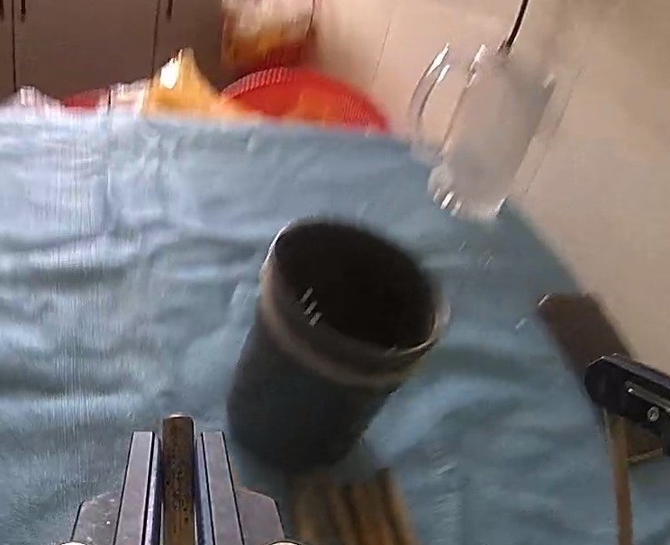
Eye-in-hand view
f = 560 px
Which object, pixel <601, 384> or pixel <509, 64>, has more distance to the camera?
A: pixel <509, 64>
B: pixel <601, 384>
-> A
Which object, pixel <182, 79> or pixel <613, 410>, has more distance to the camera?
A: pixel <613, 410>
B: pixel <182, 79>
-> B
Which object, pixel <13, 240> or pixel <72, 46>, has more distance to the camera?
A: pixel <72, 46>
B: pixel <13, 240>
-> A
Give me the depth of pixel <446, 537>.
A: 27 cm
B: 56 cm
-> A
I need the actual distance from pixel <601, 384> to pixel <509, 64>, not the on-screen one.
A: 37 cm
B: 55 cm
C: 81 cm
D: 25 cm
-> A
